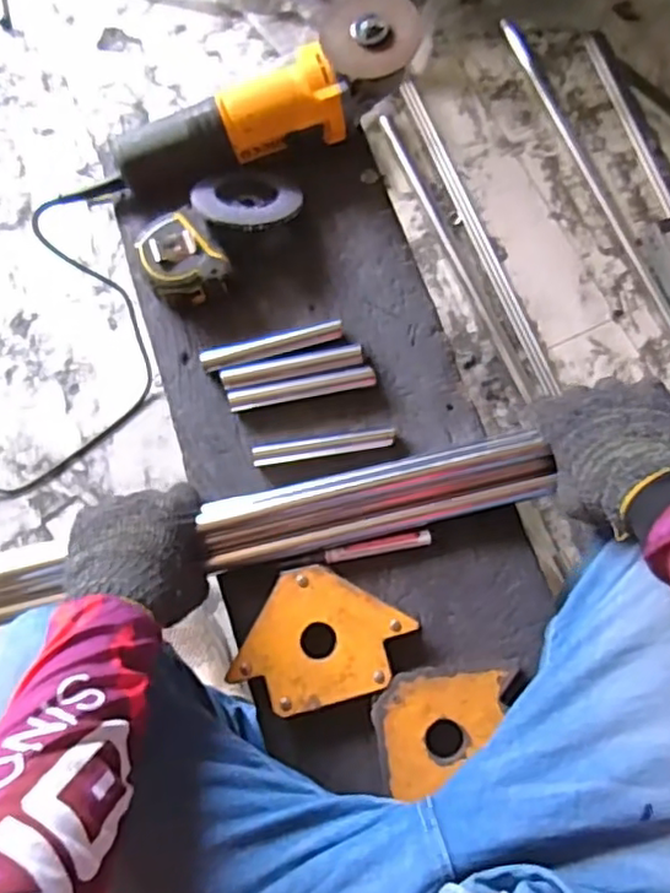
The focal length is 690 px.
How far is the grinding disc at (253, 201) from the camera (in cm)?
61.1
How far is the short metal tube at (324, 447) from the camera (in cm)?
57.8
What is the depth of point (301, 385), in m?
0.59
